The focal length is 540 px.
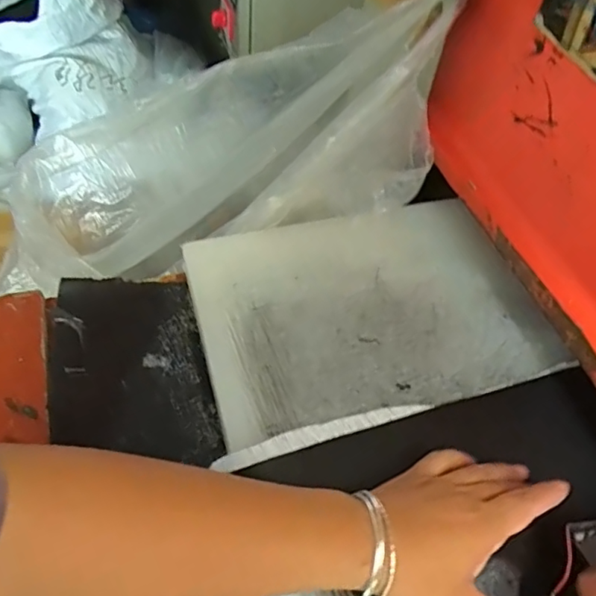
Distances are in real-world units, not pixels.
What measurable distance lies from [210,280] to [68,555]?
0.938ft

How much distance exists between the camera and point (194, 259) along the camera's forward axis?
527mm

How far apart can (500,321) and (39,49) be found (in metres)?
1.071

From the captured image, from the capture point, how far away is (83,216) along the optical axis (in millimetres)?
733

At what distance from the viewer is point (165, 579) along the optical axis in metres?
0.292

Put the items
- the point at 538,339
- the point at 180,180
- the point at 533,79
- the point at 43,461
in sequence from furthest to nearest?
the point at 180,180, the point at 538,339, the point at 533,79, the point at 43,461

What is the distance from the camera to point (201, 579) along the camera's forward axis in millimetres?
297

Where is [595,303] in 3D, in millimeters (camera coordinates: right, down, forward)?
(230, 4, 421)

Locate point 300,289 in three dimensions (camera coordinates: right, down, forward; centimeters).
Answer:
(0.3, -0.8, 50.5)

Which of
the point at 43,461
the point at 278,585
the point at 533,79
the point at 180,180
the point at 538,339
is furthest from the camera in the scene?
the point at 180,180

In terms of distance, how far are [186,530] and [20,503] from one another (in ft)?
0.278

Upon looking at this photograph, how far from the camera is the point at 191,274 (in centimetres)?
52.3

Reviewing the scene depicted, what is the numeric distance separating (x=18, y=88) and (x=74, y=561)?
1169mm

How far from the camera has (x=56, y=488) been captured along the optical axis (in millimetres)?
271

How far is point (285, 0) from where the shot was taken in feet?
3.207

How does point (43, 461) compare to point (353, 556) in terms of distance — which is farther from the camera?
point (353, 556)

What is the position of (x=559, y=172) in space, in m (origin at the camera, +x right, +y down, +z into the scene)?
(0.213, -0.102, 0.443)

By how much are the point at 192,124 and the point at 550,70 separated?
41.1 centimetres

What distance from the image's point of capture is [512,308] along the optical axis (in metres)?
0.521

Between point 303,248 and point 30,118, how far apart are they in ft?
3.307

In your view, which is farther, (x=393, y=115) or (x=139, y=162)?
(x=139, y=162)

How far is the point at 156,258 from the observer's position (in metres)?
0.682

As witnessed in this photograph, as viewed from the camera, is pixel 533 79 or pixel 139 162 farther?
pixel 139 162
